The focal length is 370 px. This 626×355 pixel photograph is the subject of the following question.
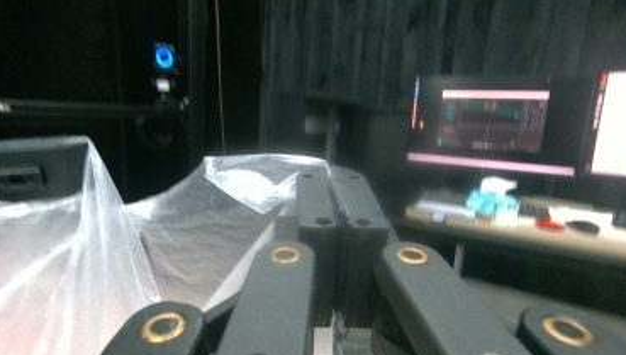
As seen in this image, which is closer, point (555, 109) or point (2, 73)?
point (2, 73)

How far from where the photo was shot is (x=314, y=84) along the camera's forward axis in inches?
85.05

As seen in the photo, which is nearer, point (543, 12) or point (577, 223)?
point (577, 223)

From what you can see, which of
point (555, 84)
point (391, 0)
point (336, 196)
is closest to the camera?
point (336, 196)

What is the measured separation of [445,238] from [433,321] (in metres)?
1.054

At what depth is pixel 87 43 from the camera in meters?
1.186

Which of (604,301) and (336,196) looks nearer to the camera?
(336,196)

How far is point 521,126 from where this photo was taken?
1379 mm

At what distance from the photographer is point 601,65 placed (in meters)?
1.539

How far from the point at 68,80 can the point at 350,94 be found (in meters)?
1.355

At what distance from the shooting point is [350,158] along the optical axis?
6.540 feet

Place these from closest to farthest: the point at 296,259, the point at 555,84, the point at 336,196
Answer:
the point at 296,259
the point at 336,196
the point at 555,84

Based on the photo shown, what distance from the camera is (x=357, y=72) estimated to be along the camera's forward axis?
6.674ft

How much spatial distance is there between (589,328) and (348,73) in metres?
2.090

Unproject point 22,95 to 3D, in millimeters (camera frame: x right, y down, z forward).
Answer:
(-843, -237, 1036)

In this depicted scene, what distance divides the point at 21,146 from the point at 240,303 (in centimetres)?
14.6

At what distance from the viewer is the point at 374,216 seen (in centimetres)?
8.5

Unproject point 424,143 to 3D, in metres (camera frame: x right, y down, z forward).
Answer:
(0.468, -0.142, 1.571)

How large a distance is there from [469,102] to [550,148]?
12.87 inches

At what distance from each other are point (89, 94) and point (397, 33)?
1452 millimetres

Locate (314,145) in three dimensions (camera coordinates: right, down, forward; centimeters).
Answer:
(0.7, -17.0, 196.4)

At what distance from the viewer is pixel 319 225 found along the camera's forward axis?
82 mm

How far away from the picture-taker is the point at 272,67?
7.529 ft
